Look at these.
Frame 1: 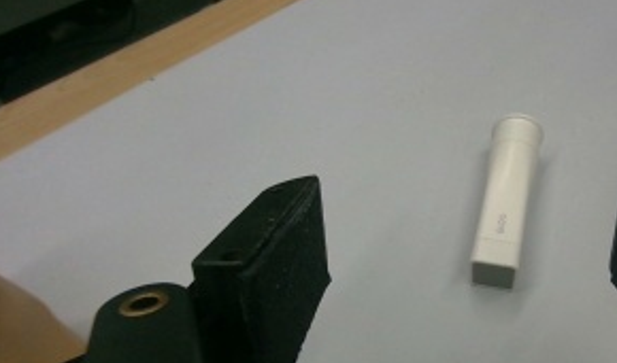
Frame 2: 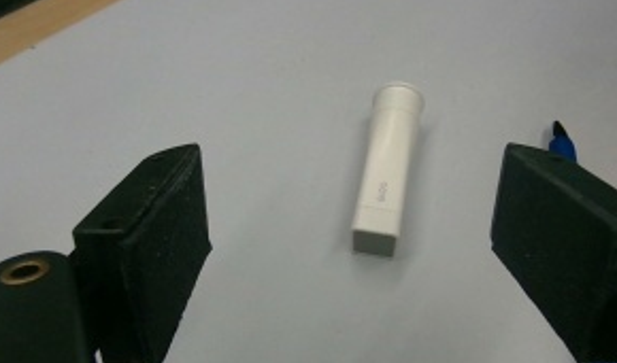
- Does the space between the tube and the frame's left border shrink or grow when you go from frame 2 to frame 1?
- Grow
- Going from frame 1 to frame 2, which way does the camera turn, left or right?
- Right
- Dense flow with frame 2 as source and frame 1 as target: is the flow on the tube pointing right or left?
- Right
